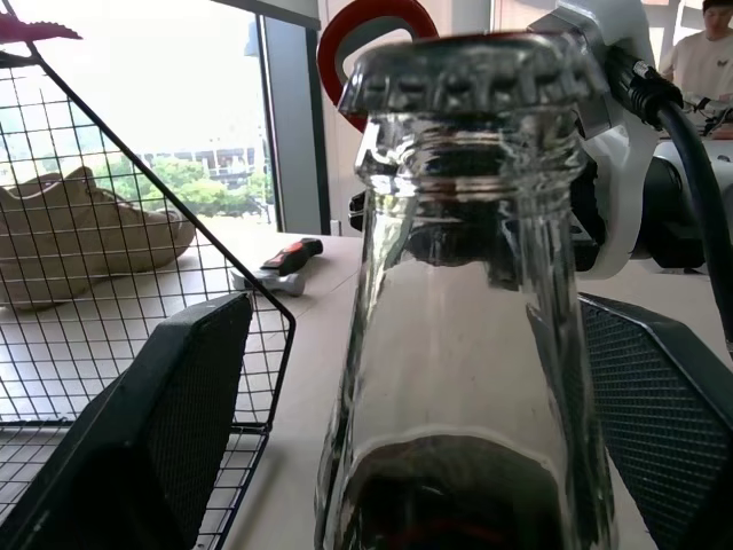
Compute the depth of point (47, 430) in camera coordinates. (in inches) Round it. Leave out the unit. -> 10
What depth would a depth sensor at the camera report for point (284, 500), in inches? Round it. Leave out the unit. -> 8
Which object lies further away from the lens, point (639, 503) or point (683, 131)? -> point (683, 131)
how far is point (683, 131) from point (639, 503) in real life
(in inches) Round it. Leave out the unit. -> 4
Q: distance between point (284, 500) and point (668, 516), in inches? Round it. Leave out the unit. -> 7
